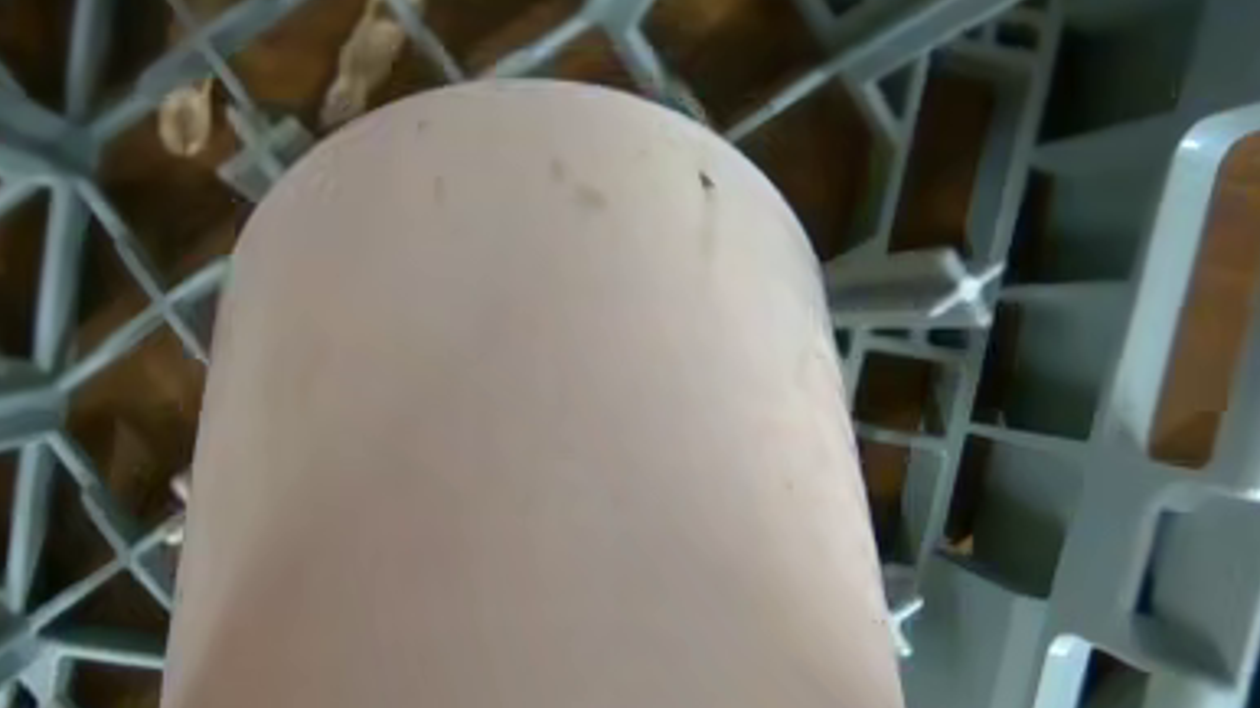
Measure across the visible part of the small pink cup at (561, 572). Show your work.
True span ~ 5.4 cm
Edges: (181, 572), (876, 572)
Span in the image = 876 - 181 = 695 px
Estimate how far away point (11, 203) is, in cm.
22.4
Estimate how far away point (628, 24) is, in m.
0.22
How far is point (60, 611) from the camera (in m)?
0.23
